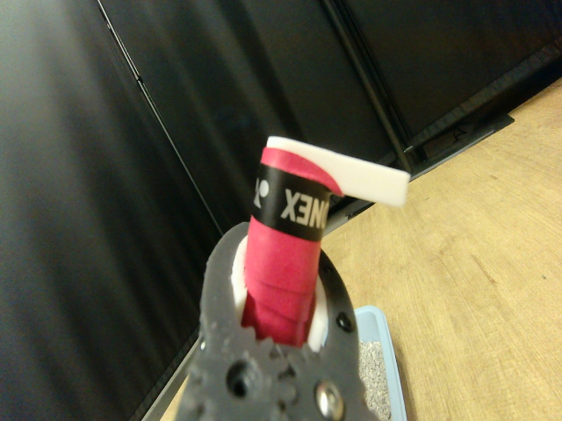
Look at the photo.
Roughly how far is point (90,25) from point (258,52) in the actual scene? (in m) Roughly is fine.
0.42 m.
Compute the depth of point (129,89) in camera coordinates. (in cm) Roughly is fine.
68 cm.
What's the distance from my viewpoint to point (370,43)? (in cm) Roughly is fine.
58 cm.
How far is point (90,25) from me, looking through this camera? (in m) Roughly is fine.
0.65 m.
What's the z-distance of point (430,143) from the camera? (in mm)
618 mm.
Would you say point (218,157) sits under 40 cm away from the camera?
No.
